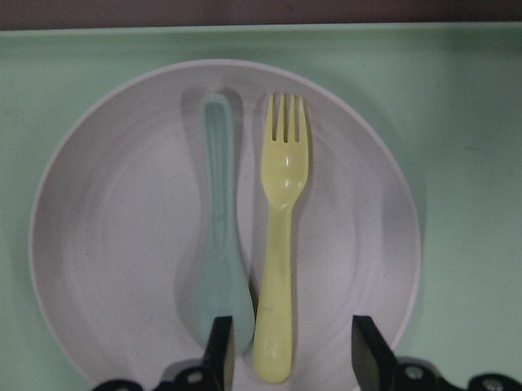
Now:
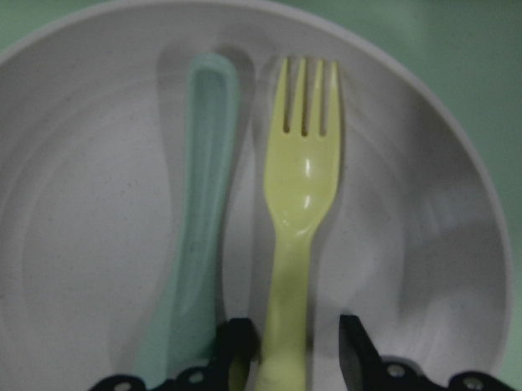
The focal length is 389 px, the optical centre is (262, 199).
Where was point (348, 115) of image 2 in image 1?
[312, 129]
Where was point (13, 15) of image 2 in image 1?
[101, 72]
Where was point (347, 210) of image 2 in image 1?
[316, 192]
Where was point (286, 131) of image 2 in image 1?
[274, 139]
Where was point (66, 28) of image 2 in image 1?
[139, 82]
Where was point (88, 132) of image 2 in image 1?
[147, 144]
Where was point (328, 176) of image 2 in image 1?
[300, 168]
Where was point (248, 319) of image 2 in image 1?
[251, 268]
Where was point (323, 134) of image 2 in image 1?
[297, 141]
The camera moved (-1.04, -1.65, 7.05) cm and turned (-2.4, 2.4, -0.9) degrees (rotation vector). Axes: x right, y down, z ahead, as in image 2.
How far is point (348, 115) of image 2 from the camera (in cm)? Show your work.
Same point in image 1: (312, 129)
Lens distortion: small
Without the rotation = (312, 129) rotated by (2.4, -2.4, 0.9) degrees = (297, 113)
Disparity in x = 297 - 348 = -51 px
Pixels from centre = 297 - 262 = 35 px
Depth = (focal length * move right - pixels from centre * move ahead) / disparity = (389 * (-1.04) - 35 * 7.05) / (-51) = (-404.56 - 246.75) / (-51) = -651.31 / (-51) = 12.8 cm
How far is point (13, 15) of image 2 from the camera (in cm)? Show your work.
Same point in image 1: (101, 72)
Lens distortion: small
Without the rotation = (101, 72) rotated by (2.4, -2.4, 0.9) degrees = (81, 48)
Disparity in x = 81 - 13 = 68 px
Pixels from centre = 81 - 262 = -181 px
Depth = (focal length * move right - pixels from centre * move ahead) / disparity = (389 * (-1.04) - (-181) * 7.05) / 68 = (-404.56 - (-1276.05)) / 68 = 871.49 / 68 = 12.8 cm
